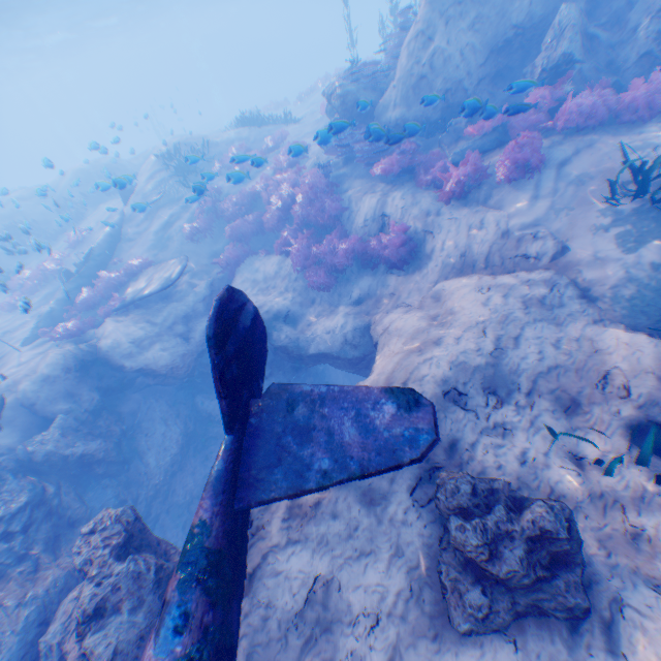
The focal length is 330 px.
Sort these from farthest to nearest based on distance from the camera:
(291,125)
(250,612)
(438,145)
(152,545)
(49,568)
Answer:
(291,125)
(438,145)
(49,568)
(152,545)
(250,612)

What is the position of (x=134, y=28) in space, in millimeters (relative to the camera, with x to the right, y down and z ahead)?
(-28481, -43961, 48094)

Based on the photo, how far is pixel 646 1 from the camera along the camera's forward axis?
29.9ft

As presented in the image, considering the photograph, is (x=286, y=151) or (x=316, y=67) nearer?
(x=286, y=151)

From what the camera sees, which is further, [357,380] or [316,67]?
[316,67]

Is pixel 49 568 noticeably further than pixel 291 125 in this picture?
No

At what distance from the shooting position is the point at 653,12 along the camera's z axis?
28.2 feet

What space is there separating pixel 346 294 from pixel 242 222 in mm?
6403

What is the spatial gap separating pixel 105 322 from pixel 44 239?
1579cm

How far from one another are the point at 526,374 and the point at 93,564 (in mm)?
7337

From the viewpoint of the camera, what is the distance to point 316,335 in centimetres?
1042

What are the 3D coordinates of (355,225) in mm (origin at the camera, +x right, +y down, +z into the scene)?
(882, -3653, 11516)

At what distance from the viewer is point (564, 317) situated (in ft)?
20.4

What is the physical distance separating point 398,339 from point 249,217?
10.3 meters

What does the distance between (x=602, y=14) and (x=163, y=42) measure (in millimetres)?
98996

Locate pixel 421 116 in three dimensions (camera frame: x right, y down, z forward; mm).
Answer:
(3234, -7584, 11695)

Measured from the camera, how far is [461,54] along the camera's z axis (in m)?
10.8

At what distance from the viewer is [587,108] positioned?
816cm

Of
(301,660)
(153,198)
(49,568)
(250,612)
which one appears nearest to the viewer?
(301,660)

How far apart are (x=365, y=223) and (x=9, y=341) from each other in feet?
49.6

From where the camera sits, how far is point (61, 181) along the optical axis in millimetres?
23328

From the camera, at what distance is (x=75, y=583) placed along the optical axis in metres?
6.22

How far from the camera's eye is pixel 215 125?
158 ft
